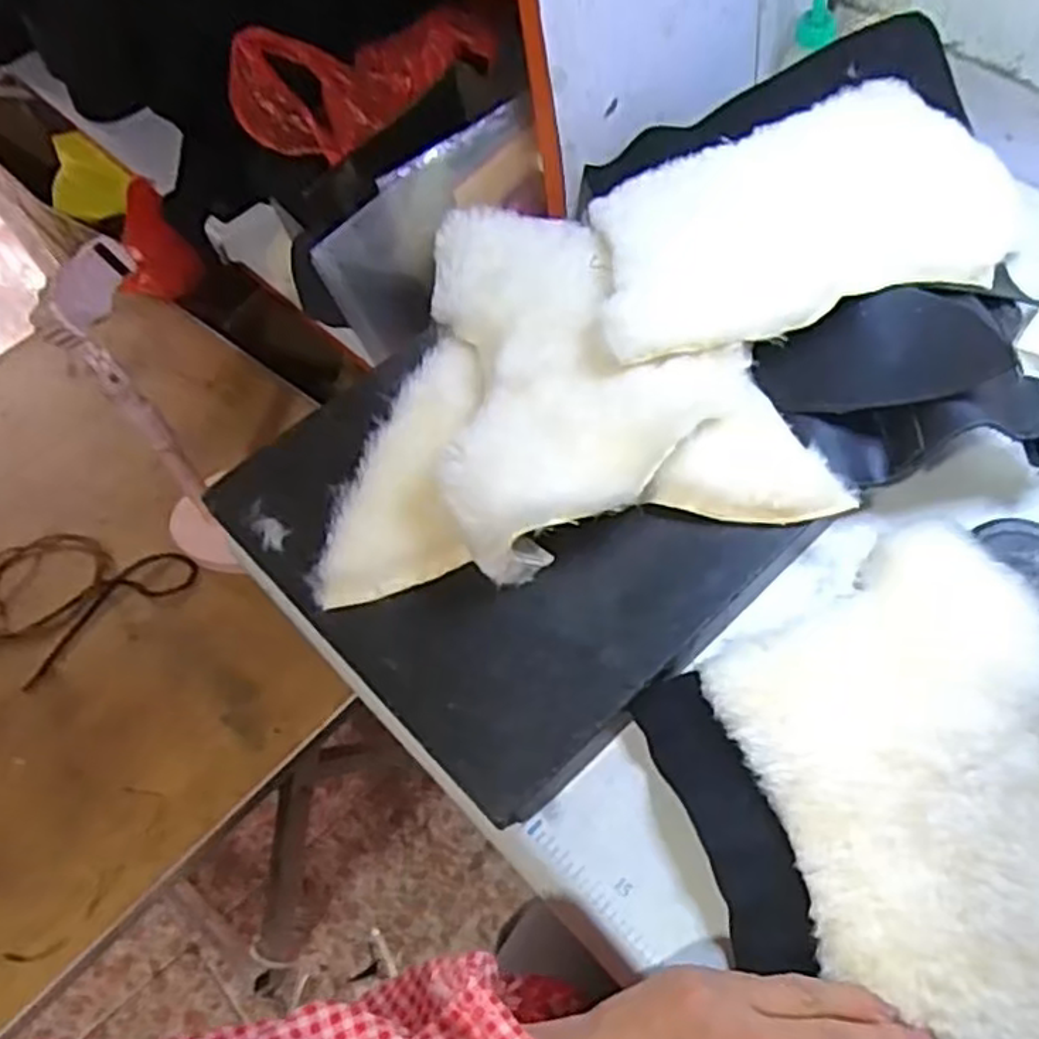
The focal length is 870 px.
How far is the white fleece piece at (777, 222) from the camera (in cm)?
47.5
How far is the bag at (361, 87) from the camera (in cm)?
64.5
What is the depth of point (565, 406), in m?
0.44
